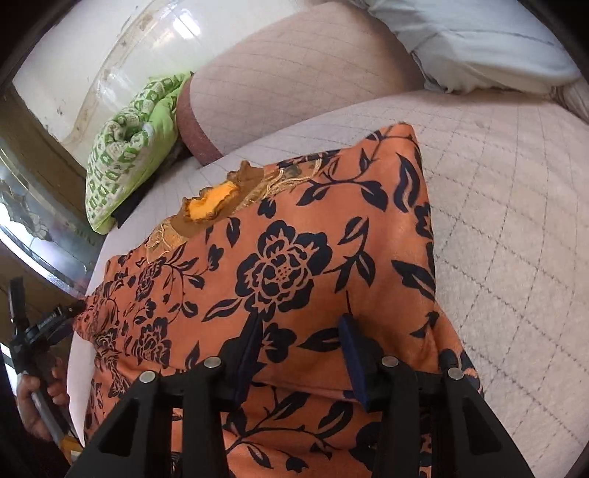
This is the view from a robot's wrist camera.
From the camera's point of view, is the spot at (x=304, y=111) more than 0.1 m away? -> Yes
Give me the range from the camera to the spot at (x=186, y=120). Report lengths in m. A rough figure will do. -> 0.39 m, roughly.
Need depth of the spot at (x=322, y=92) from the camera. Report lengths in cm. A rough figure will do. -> The camera is 30 cm from the spot at (x=322, y=92).
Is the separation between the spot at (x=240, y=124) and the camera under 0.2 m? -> No
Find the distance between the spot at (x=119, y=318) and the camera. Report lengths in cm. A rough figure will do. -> The camera is 24 cm from the spot at (x=119, y=318).
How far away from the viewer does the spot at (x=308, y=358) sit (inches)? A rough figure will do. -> 5 in.
